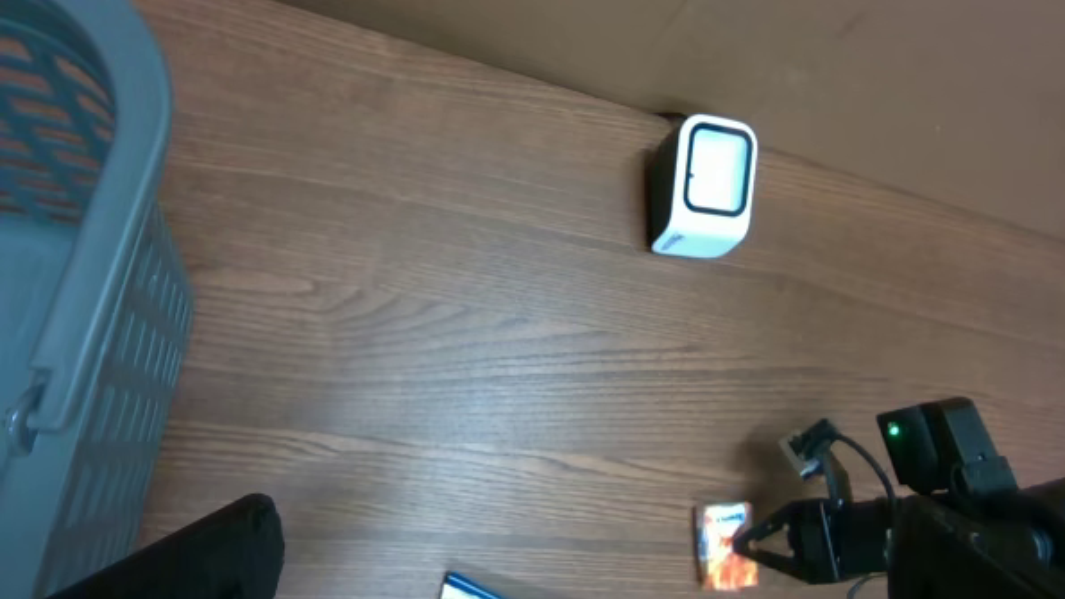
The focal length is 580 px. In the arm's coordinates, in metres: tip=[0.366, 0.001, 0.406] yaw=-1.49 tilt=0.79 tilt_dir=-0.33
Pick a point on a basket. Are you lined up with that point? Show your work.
Basket: pixel (93, 274)
Going straight down, the gripper lands at: (381, 479)
Offset right in the image ~ -0.122 m
Offset up in the image ~ 0.073 m
Image right, in the arm's axes = (cos(yaw), sin(yaw)) = (cos(-1.49), sin(-1.49)) = (0.081, -0.997)
Image up, in the arm's axes = (-sin(yaw), cos(yaw)) = (0.997, 0.081)
Move = offset right * image right + offset up * image up = -0.122 * (0.081, -0.997) + 0.073 * (0.997, 0.081) = (0.063, 0.128) m
Target = tip + move = (0.366, 0.001) + (0.063, 0.128) = (0.429, 0.129) m
Distance to move = sqrt(0.063**2 + 0.128**2) = 0.143 m
Lined up (within 0.02 m)? 0.143 >= 0.02, so no
